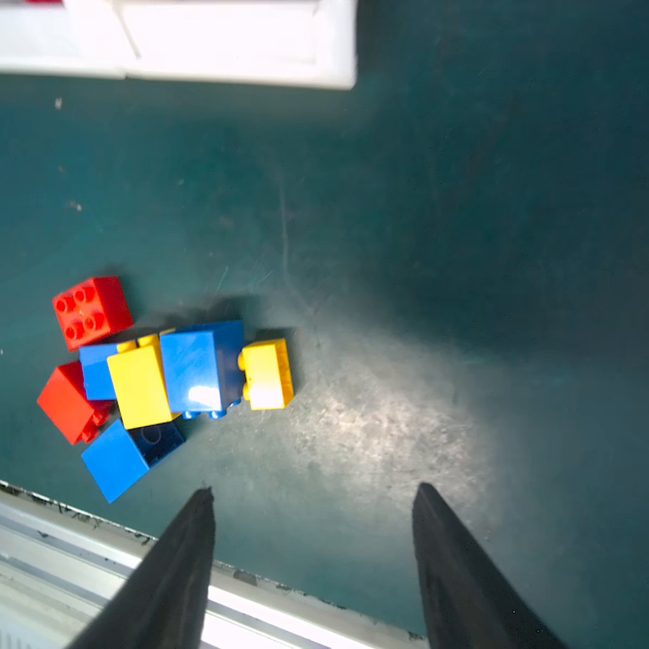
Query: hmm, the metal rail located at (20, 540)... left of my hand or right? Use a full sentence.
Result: Aligning the TCP with the metal rail located at (20, 540) requires a shift to the left.
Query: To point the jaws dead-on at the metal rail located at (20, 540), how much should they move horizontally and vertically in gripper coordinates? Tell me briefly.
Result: Move 216 millimetres to the left and 190 millimetres down.
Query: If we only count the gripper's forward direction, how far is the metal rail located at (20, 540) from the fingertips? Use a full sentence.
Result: The approach-axis offset between the TCP and the metal rail located at (20, 540) is 113 millimetres.
